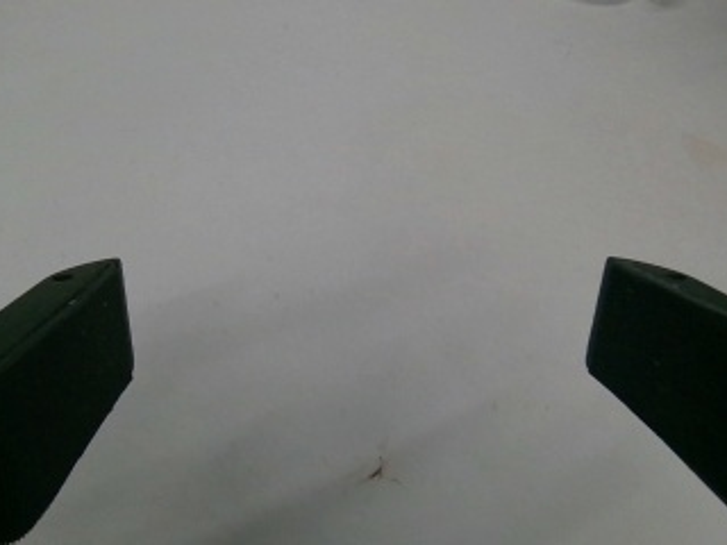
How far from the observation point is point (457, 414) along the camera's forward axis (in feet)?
0.450

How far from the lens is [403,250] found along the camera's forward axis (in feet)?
0.534

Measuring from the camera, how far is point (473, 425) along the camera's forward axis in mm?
136

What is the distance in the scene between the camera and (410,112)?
20.1 cm

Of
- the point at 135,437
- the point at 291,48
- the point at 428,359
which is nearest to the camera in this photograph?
the point at 135,437

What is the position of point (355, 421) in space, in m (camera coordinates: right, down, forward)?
(-0.002, 0.039, 0.130)

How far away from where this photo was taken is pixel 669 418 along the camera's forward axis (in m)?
0.085

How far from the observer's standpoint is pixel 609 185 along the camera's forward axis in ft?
0.658

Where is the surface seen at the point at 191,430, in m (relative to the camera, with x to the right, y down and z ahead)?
(-0.043, 0.040, 0.121)

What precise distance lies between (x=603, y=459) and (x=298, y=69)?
17.6 centimetres

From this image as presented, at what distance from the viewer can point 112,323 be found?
84 mm

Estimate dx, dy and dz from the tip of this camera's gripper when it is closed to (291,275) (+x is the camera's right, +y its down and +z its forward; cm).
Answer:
(-2.4, -0.1, 3.8)

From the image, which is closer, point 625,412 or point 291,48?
point 625,412

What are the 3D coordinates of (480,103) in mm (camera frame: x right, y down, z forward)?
(49, -72, 213)

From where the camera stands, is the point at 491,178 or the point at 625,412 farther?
the point at 491,178

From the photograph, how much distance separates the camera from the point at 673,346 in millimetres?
83

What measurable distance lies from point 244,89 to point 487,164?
0.323 feet

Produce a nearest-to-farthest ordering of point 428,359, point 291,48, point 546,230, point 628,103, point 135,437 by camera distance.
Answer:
1. point 135,437
2. point 428,359
3. point 546,230
4. point 291,48
5. point 628,103

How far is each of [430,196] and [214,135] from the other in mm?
80

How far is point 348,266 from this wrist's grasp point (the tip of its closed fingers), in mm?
44

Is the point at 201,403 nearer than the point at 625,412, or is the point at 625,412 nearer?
the point at 201,403

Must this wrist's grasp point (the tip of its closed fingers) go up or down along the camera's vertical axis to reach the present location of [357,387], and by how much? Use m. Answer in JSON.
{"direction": "down", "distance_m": 0.029}

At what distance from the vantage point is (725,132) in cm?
23.6

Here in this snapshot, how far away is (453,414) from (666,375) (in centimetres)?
6.2

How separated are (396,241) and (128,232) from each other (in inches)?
3.33

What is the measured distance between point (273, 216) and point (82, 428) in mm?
96

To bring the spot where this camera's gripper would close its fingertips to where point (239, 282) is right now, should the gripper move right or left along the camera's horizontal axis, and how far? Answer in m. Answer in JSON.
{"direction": "left", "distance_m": 0.039}
